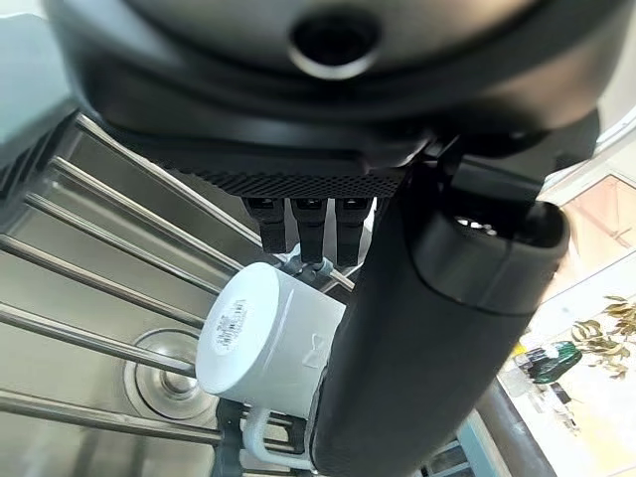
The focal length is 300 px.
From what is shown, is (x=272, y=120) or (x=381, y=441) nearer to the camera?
(x=272, y=120)

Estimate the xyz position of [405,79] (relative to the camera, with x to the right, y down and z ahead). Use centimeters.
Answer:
(1.1, -2.5, 4.4)

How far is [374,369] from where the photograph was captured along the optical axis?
0.065 metres

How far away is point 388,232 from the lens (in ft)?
0.206

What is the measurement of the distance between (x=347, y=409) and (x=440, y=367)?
0.025 metres

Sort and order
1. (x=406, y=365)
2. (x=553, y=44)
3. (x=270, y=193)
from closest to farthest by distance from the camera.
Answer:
(x=553, y=44), (x=406, y=365), (x=270, y=193)

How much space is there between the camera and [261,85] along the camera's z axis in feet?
0.147

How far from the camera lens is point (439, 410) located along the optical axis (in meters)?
0.068

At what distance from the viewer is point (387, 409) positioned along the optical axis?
69 millimetres

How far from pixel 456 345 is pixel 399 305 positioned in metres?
0.014

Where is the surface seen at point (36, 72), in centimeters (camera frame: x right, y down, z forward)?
(-14.8, -8.9, 14.6)

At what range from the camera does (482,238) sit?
0.164 feet

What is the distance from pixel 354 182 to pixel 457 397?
5.5 cm

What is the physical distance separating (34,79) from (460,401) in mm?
226

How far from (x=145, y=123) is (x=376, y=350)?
60 mm

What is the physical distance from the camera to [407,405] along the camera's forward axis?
68 millimetres

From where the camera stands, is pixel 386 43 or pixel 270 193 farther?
pixel 270 193

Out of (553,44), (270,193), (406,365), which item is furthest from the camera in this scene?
(270,193)

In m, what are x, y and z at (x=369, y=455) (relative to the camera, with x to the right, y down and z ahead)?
(0.009, 0.053, 0.077)

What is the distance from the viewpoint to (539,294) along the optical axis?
2.18 inches

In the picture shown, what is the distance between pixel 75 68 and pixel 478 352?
0.085m

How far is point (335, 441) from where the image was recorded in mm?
77

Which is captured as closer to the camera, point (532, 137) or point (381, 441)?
point (532, 137)
